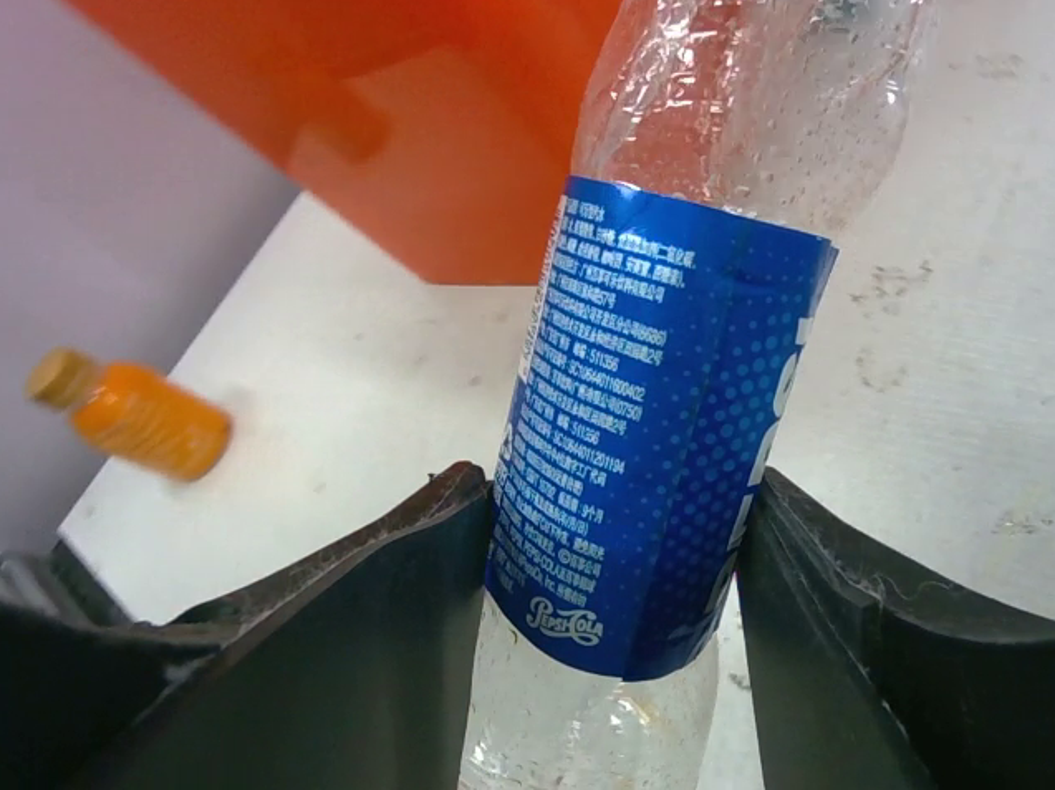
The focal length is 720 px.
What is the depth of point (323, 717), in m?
0.07
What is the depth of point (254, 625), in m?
0.07
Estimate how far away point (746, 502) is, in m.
0.12
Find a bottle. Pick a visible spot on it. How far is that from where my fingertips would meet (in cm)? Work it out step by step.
Where the fingertips would meet: at (611, 479), depth ≈ 14.9 cm
Bottle: at (141, 418), depth ≈ 48.7 cm
Ahead = object depth - fingertip depth = 48.7 - 14.9 = 33.8 cm
Right of the fingertips ≈ -32.8 cm
Down from the fingertips ≈ 0.0 cm
Distance = sqrt(ahead^2 + right^2 + down^2) = sqrt(33.8^2 + (-32.8)^2 + 0.0^2) = 47.1 cm
